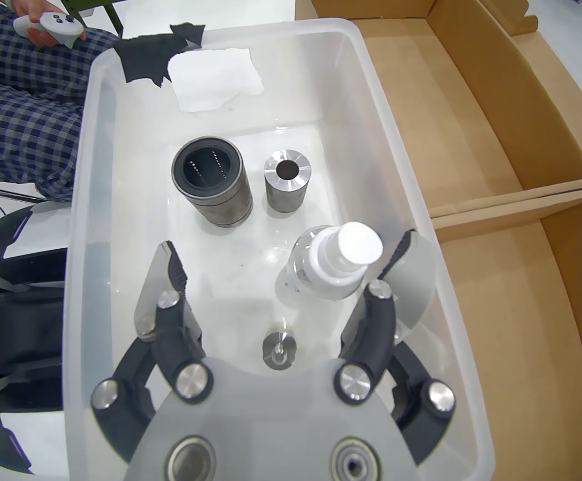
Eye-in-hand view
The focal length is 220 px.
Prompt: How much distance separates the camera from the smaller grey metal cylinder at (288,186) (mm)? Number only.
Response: 169

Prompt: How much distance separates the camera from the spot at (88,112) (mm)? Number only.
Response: 134

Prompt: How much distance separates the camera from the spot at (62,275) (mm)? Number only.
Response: 505

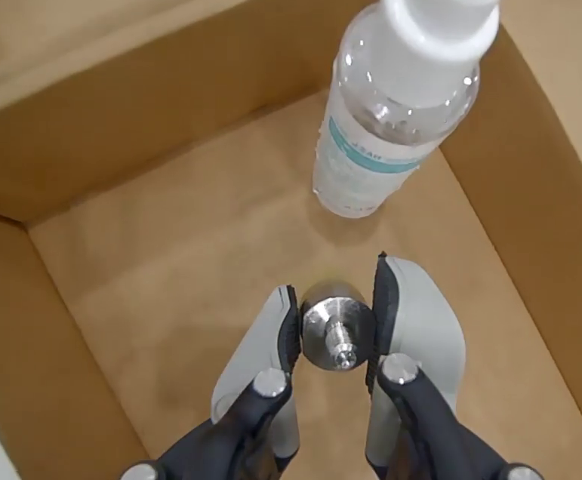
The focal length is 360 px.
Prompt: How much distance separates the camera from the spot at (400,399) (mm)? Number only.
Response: 78

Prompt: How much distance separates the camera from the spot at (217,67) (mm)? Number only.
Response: 157

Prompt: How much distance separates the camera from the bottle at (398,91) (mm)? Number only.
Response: 89

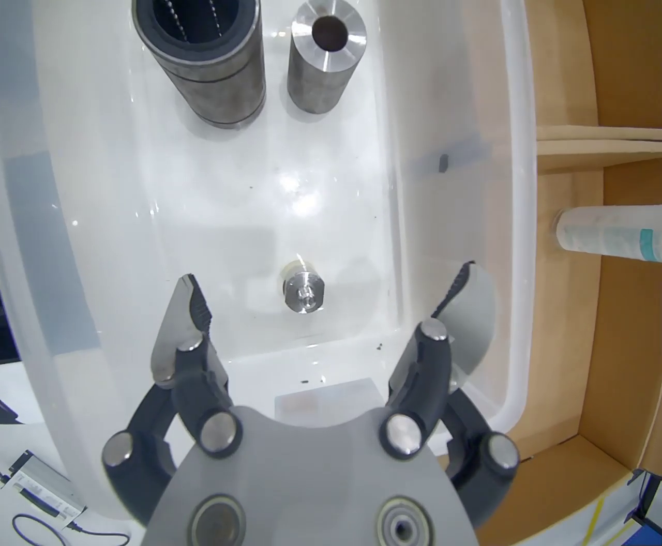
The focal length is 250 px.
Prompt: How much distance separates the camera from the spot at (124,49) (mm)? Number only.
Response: 144

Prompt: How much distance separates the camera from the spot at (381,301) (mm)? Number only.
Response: 199

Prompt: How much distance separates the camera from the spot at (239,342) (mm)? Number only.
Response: 187

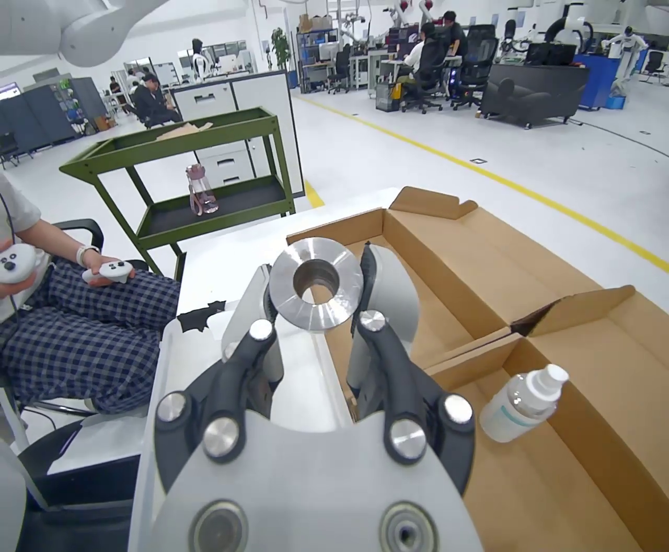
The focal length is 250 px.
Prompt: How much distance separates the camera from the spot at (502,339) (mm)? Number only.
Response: 272

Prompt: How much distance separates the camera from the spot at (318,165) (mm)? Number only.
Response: 2567

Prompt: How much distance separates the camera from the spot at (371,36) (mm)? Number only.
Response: 4281

